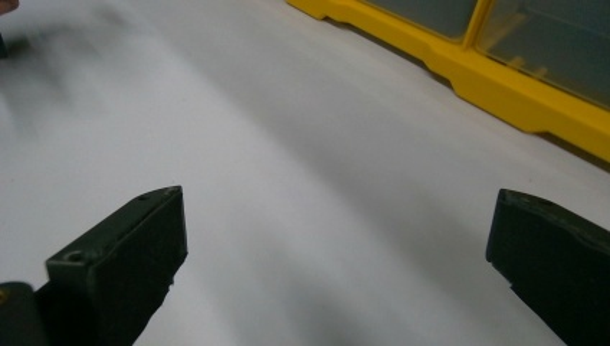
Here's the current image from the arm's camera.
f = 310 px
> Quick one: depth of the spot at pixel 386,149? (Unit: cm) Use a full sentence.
Measured from the camera, the spot at pixel 386,149 is 19.0cm away.
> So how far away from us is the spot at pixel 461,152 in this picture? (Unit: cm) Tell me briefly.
The depth of the spot at pixel 461,152 is 18.5cm.
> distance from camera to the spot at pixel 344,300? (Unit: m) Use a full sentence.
Along the camera's viewing axis, the spot at pixel 344,300 is 0.143m out.
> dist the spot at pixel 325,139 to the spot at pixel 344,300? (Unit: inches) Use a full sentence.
Measured point to point, the spot at pixel 325,139 and the spot at pixel 344,300 are 3.8in apart.
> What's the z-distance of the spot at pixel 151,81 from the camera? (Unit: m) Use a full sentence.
The distance between the lens and the spot at pixel 151,81 is 0.248m.
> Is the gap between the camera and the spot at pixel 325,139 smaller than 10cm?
No.
